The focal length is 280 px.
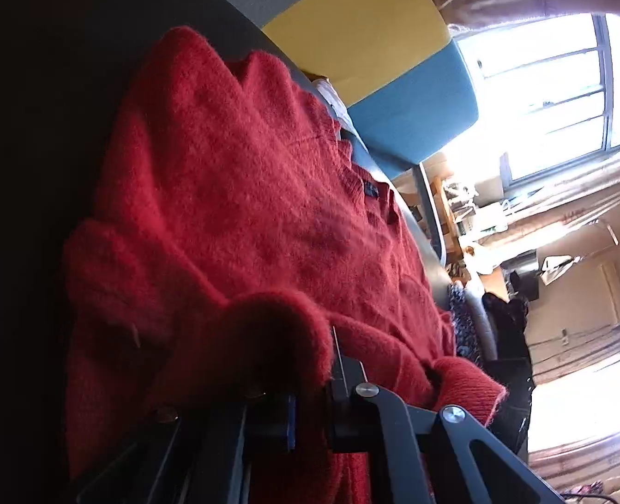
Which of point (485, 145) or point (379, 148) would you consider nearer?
point (379, 148)

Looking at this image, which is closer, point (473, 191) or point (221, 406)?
point (221, 406)

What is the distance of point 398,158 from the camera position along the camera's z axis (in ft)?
3.26

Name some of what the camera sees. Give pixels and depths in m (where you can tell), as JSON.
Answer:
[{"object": "fuzzy red sweater", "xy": [240, 195], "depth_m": 0.125}, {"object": "black table", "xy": [23, 130]}]

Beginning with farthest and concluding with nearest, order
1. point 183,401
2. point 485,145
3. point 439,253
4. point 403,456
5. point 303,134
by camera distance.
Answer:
point 485,145 > point 439,253 > point 303,134 > point 183,401 > point 403,456

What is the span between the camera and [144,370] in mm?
77

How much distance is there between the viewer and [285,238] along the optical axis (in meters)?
0.14

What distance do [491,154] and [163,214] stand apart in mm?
1723

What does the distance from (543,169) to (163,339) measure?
7.110 feet

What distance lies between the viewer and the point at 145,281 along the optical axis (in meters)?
0.08

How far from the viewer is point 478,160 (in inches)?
52.95

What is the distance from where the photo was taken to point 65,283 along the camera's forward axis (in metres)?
0.07

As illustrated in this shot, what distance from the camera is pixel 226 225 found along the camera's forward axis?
0.12 meters

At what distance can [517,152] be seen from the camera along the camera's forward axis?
1.30 meters

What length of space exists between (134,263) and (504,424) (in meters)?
0.40

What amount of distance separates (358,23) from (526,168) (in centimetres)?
150.3

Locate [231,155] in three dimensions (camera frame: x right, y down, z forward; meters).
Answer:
(-0.037, -0.045, 0.124)

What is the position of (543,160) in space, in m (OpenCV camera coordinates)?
(1.537, -0.615, 1.339)
